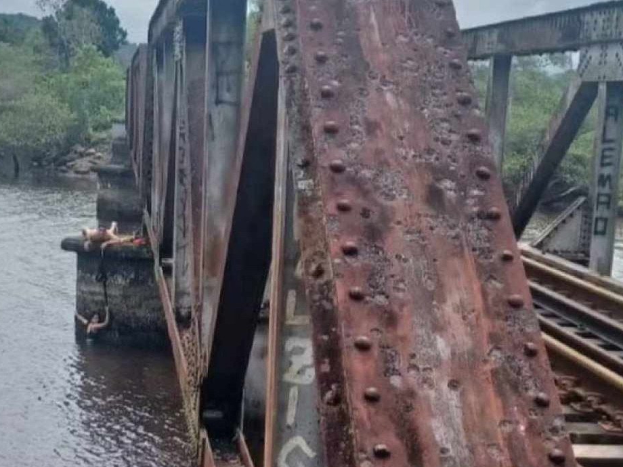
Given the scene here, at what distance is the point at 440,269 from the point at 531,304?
175mm

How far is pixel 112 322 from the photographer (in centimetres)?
1541

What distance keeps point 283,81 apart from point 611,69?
12.2 feet

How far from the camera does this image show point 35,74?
58379 millimetres

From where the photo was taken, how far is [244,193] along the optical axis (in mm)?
3116

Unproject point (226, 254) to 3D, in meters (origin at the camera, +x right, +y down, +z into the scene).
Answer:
(-0.29, 0.07, 3.35)

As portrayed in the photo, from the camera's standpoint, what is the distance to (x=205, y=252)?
16.1 ft

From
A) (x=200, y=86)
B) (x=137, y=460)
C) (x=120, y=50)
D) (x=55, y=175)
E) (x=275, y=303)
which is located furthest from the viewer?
(x=120, y=50)

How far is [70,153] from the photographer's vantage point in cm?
4884

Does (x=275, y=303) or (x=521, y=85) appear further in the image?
(x=521, y=85)

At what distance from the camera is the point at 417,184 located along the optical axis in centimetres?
185

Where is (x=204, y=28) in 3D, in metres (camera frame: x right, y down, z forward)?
(-0.69, -1.32, 6.29)

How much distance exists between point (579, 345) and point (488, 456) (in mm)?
5187

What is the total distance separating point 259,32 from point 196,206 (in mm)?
2650

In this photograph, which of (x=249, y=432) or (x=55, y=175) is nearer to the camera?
(x=249, y=432)

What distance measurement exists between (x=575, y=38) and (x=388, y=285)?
14.3ft

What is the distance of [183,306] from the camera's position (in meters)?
7.53

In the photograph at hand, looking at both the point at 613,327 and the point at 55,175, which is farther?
the point at 55,175

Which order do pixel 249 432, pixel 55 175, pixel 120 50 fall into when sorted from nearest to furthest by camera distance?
pixel 249 432 → pixel 55 175 → pixel 120 50

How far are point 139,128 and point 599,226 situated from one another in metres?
12.3

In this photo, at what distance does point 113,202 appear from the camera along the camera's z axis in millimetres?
19348

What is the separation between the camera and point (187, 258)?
676cm

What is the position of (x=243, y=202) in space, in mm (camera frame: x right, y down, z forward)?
(-218, -101, 3131)
